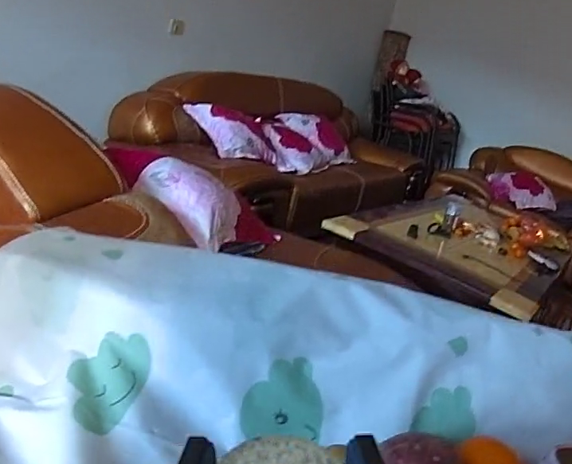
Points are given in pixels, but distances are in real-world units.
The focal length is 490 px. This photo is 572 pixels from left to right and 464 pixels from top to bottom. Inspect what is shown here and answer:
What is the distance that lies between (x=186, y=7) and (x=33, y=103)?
1.830m

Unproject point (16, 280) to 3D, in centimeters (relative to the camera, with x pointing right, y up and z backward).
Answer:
(-15.6, -2.2, -25.2)

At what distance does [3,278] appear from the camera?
25.2cm

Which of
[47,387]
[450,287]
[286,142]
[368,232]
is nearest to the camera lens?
[47,387]

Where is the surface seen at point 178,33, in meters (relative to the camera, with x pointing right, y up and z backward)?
(-0.612, 1.184, -2.651)

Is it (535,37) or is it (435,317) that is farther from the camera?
(535,37)

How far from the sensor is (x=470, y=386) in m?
0.255

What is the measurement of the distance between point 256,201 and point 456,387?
1.905m

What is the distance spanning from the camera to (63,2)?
201.6 centimetres

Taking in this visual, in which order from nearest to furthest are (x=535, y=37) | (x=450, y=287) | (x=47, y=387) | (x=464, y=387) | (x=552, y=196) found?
1. (x=47, y=387)
2. (x=464, y=387)
3. (x=450, y=287)
4. (x=552, y=196)
5. (x=535, y=37)

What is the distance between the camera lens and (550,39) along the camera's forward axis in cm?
365.1

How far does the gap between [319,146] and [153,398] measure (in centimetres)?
280.1

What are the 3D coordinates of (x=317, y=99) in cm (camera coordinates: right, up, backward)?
(22.7, 97.5, -348.0)

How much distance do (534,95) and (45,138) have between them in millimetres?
4043

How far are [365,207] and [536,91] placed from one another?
7.330ft

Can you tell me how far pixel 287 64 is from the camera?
11.463 feet

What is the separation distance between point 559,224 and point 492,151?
38.81 inches

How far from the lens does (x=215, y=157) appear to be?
7.320ft

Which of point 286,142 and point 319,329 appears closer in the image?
point 319,329

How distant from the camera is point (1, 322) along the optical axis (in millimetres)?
245

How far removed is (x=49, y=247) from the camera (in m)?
0.274

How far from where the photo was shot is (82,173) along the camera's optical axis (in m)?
1.031

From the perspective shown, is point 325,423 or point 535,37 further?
point 535,37
